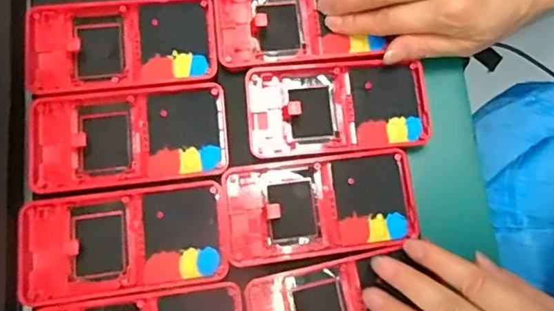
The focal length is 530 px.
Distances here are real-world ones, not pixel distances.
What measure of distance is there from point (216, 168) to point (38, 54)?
5.69 inches

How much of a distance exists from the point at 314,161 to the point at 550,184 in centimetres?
18.4

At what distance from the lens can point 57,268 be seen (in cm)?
35.9

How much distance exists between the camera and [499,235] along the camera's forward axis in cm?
39.7

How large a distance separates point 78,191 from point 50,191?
0.056ft

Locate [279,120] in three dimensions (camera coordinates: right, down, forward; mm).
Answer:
(3, -25, 362)

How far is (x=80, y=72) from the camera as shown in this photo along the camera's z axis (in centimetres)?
37.8

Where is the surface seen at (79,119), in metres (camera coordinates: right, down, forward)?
(-0.129, -0.025, 0.369)

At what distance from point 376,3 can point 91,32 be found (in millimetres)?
200

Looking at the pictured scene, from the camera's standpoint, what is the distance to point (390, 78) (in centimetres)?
36.5

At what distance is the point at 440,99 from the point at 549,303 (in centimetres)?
15.6

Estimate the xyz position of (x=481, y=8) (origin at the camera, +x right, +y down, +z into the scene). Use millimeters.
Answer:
(132, -95, 323)

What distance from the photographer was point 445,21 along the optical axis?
0.33 meters

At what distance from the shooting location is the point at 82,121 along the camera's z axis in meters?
0.37

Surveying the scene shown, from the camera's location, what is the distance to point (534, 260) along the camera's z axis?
0.39 metres

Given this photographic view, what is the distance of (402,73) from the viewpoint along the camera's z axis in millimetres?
365

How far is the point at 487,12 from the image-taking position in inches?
12.83
